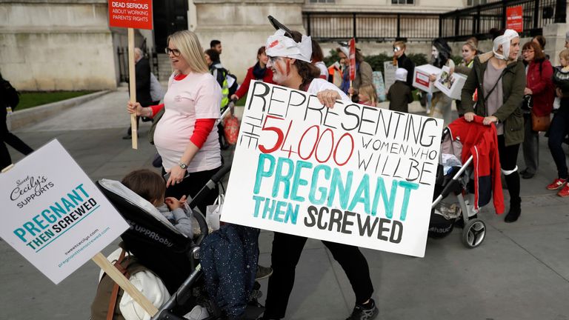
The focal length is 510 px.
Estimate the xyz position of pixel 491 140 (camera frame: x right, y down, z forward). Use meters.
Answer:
(1.74, -0.17, 4.32)

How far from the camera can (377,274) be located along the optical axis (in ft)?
13.4

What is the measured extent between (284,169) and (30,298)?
240cm

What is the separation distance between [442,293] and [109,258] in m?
2.36

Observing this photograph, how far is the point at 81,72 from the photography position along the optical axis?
1753 cm

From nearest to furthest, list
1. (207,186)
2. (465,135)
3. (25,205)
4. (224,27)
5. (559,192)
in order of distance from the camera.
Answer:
(25,205), (207,186), (465,135), (559,192), (224,27)

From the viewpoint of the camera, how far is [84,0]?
1727 centimetres

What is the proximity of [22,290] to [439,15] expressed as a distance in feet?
64.9

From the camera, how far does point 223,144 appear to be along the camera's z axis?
28.8 ft

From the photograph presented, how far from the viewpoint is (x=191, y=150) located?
3447 millimetres

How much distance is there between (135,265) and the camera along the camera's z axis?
8.33ft

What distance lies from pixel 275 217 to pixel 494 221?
3.19 meters

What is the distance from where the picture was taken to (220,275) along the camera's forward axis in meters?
2.58

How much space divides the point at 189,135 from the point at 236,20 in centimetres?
1418

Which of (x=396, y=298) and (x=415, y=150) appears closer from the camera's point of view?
(x=415, y=150)

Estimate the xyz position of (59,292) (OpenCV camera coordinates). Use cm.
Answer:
(-173, 102, 395)

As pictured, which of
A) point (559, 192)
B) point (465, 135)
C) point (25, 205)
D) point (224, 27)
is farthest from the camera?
point (224, 27)

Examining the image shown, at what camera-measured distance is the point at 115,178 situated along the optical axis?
23.7ft

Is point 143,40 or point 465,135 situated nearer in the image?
point 465,135

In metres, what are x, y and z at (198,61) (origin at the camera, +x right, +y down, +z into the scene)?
(-0.60, -0.69, 3.58)

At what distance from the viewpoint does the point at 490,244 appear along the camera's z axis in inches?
179

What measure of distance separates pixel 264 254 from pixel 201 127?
61.9 inches

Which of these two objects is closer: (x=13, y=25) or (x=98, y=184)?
(x=98, y=184)
